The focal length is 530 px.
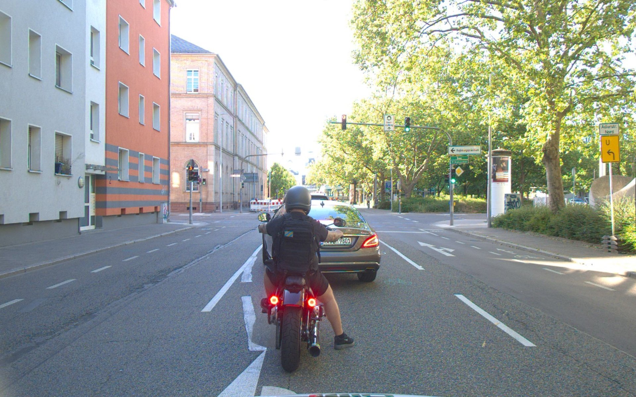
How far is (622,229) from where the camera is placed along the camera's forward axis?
15398 mm

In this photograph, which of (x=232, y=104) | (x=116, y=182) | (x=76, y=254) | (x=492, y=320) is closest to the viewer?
(x=492, y=320)

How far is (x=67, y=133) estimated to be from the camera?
718 inches

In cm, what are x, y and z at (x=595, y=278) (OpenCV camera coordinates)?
(549, 160, 1076)

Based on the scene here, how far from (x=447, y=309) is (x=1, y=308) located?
20.7 ft

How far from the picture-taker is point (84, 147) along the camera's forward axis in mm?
19629

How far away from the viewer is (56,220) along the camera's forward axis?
17.5m

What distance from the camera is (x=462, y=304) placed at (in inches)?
306

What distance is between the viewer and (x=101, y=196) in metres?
21.8

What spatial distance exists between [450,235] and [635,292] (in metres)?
14.1

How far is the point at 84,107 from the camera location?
19697 mm

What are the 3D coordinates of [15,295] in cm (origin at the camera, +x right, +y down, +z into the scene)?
(-495, 154, 861)

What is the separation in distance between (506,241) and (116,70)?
56.3ft

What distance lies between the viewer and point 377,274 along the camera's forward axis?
31.3 ft

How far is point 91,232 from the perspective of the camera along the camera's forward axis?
67.3 ft

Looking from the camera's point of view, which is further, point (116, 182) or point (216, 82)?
point (216, 82)

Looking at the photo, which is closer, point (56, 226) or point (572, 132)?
point (56, 226)

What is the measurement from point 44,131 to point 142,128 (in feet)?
32.4

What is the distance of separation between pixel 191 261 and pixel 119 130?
12.3 m

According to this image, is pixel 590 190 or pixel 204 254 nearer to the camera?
pixel 204 254

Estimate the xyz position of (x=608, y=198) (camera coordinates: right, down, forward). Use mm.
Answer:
(9503, 90, 17830)

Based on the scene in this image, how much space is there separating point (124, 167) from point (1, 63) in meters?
9.86

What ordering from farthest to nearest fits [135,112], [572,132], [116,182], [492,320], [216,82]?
1. [216,82]
2. [572,132]
3. [135,112]
4. [116,182]
5. [492,320]
